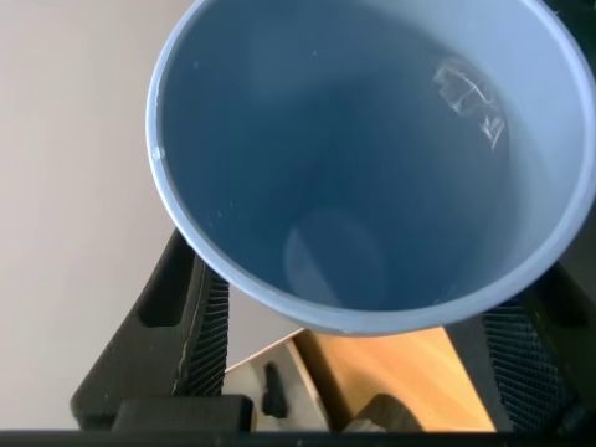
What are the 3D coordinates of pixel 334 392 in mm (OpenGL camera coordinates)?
(191, -879, -2072)

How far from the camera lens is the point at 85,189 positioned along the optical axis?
0.304 meters

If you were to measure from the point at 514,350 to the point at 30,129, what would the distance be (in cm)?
33.4

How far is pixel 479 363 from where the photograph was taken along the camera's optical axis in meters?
0.296

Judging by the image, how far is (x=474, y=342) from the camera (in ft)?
0.958

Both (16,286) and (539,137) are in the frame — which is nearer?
(539,137)

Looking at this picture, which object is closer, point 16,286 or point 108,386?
point 108,386

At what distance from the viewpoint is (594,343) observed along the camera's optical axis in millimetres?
73

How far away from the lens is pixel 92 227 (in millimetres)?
305

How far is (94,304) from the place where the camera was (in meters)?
0.302

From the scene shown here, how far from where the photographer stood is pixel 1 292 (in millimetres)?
291

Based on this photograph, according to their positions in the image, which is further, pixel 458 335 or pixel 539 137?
pixel 458 335

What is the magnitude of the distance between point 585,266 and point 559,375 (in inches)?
7.16

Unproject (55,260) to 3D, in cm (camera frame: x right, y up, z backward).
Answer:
(-17.8, -2.7, -29.9)

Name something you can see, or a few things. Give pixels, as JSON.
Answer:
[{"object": "blue tumbler", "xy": [375, 162]}]

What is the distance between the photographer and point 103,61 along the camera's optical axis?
0.310 meters
